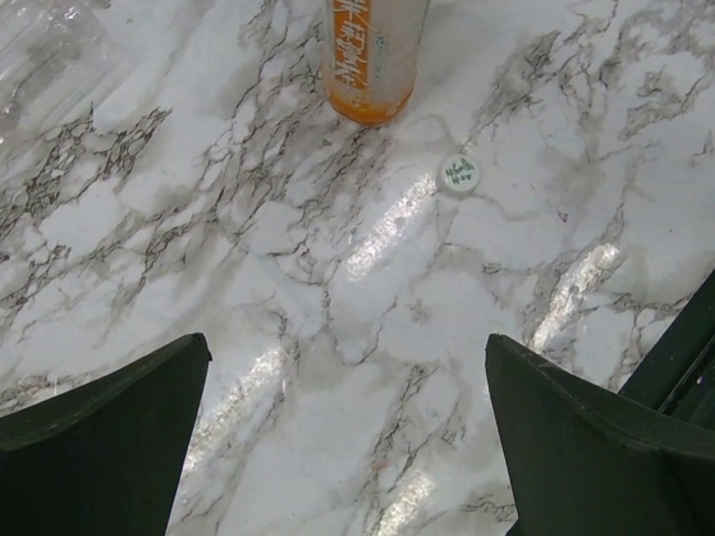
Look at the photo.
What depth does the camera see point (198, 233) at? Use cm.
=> Roughly 35.6 centimetres.
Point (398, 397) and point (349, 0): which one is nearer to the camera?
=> Going with point (349, 0).
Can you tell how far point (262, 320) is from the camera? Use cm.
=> The camera is 34.5 centimetres from point (262, 320).
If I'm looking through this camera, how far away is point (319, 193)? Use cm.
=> 36.5 centimetres or so.
